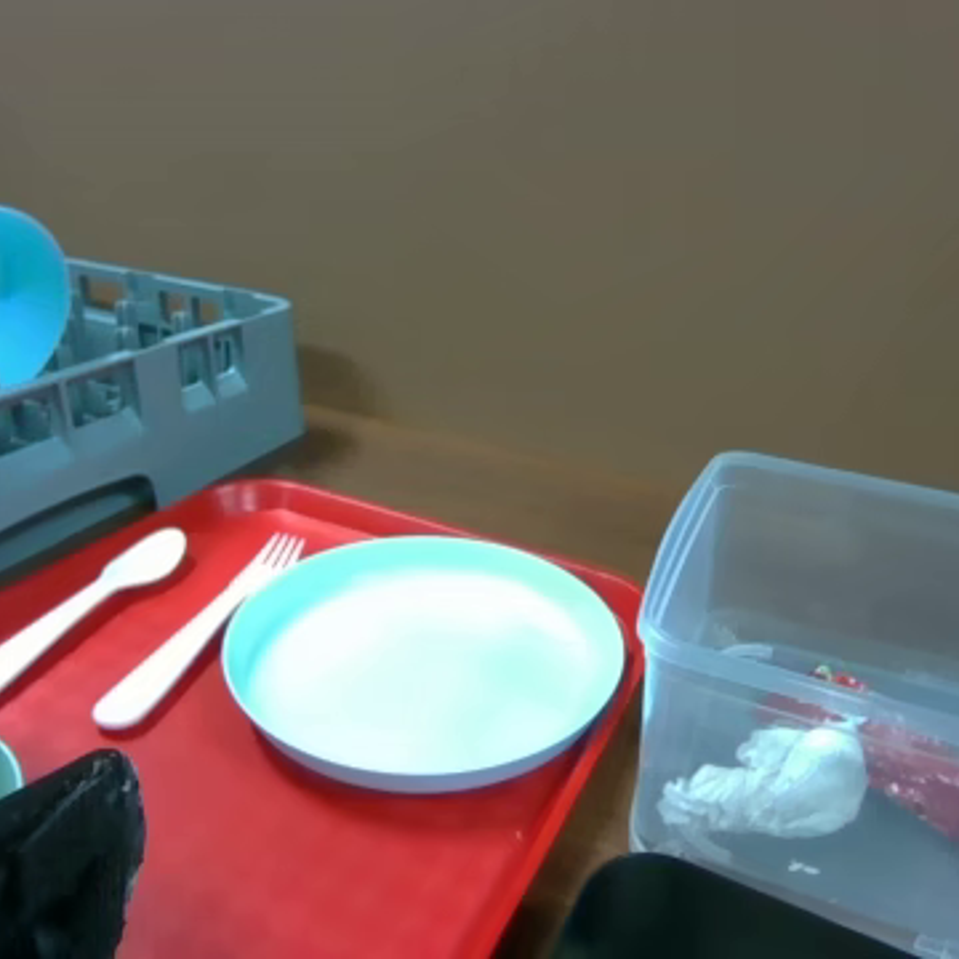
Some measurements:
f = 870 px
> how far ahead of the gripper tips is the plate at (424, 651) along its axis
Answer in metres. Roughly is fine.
approximately 0.27 metres
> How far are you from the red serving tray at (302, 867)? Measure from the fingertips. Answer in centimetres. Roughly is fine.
approximately 25 centimetres
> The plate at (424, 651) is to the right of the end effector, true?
no
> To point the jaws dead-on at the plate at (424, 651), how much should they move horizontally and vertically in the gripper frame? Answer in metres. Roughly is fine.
left: 0.07 metres, down: 0.18 metres
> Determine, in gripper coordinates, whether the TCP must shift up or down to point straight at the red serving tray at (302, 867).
down
